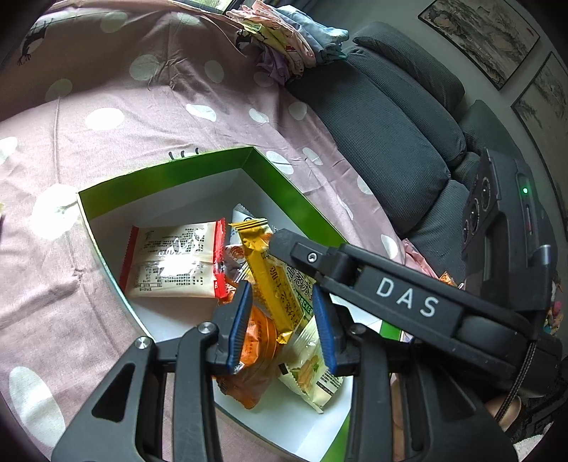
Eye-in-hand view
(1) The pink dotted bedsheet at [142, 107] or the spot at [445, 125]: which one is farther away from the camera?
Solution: The spot at [445, 125].
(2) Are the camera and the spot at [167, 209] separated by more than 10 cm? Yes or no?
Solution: Yes.
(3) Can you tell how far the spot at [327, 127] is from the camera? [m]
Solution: About 0.633 m.
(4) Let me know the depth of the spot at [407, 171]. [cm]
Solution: About 60.8 cm.
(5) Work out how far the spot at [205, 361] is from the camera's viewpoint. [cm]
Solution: About 6.1 cm.
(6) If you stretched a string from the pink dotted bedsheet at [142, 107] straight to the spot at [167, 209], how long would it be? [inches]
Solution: About 9.6 in.
